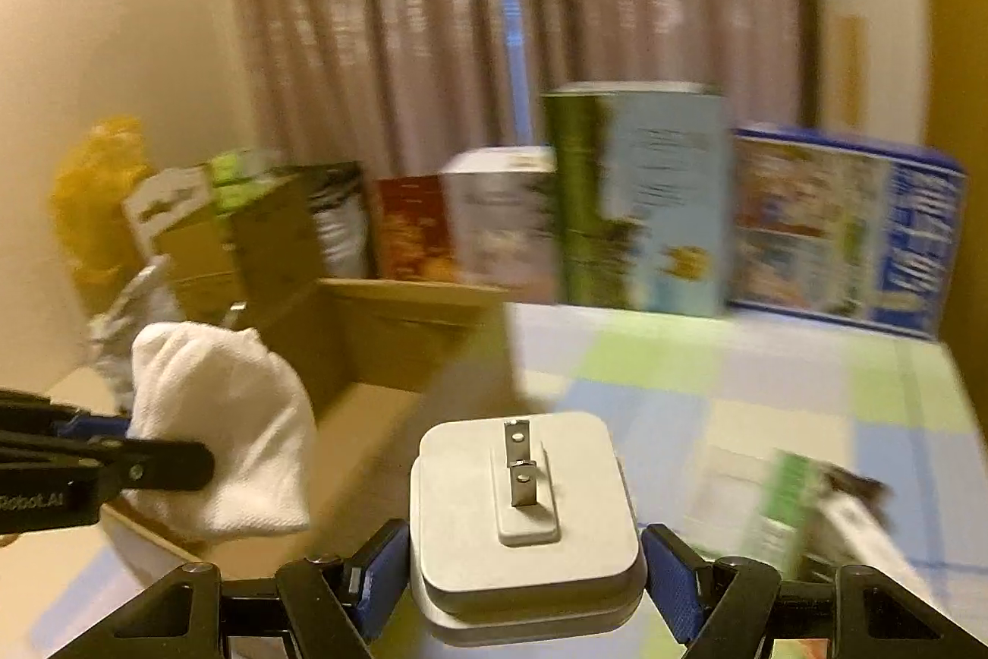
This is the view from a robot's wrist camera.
Of the cardboard box at x=391, y=361 and the white plug adapter at x=526, y=545, the one sitting further away is the cardboard box.
The white plug adapter at x=526, y=545 has a width of 5 centimeters.
The camera is separated from the white cloth at x=209, y=384 by 19 centimeters.
